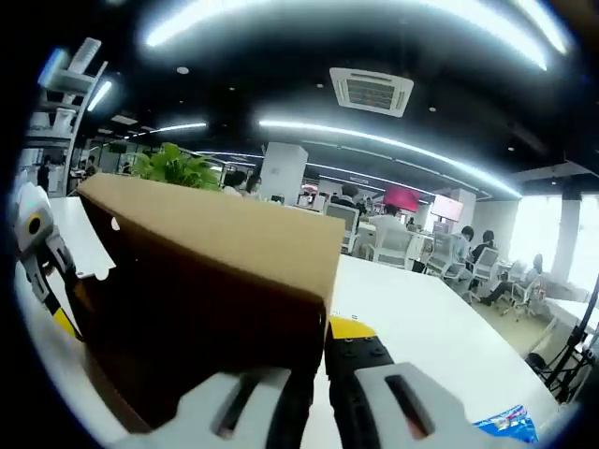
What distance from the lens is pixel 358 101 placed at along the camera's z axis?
227.2 centimetres

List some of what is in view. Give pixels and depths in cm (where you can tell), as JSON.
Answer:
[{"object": "blue packet", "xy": [510, 421]}, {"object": "box", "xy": [206, 281]}, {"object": "green plant", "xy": [178, 168], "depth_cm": 50.1}]

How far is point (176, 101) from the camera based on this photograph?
2576 millimetres

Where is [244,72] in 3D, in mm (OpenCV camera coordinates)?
(-978, -2153, 1952)

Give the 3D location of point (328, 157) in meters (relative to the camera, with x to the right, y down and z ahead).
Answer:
(0.309, -1.744, 4.642)

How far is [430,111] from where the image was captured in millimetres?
2029

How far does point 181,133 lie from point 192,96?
206.3cm

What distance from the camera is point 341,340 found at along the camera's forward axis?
81 mm

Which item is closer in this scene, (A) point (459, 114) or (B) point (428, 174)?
(A) point (459, 114)

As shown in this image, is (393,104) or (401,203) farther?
(401,203)

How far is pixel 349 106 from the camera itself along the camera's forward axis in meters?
2.46

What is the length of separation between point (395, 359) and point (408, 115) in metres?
3.06

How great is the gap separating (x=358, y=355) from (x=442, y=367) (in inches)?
13.70

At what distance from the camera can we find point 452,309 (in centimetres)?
51.3

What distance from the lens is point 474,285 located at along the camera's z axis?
2.50 m

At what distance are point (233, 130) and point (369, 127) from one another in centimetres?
330.8

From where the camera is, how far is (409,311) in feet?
1.57
